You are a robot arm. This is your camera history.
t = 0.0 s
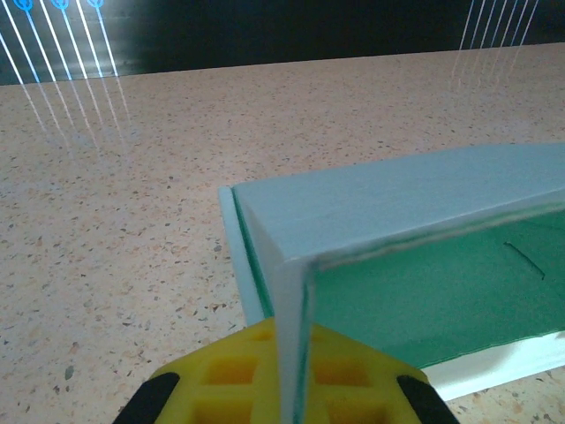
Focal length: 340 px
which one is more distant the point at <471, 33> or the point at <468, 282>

the point at <471, 33>

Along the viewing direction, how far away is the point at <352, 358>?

approx. 6.9 centimeters

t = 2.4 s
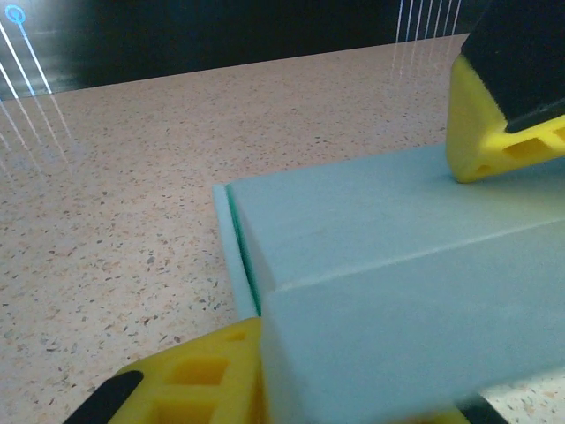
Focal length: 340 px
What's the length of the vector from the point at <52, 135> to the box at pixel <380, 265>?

approx. 35.2 centimeters

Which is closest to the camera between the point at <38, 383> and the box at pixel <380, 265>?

the box at pixel <380, 265>

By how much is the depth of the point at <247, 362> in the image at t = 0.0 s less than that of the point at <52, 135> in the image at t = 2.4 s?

25.2 centimeters

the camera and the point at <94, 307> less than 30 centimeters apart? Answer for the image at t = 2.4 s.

yep

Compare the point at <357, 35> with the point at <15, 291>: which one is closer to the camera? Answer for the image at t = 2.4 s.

the point at <15, 291>

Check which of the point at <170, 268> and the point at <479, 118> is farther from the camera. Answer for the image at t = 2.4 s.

the point at <170, 268>

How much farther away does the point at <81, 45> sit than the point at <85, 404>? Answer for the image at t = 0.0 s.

approx. 28.8 centimeters

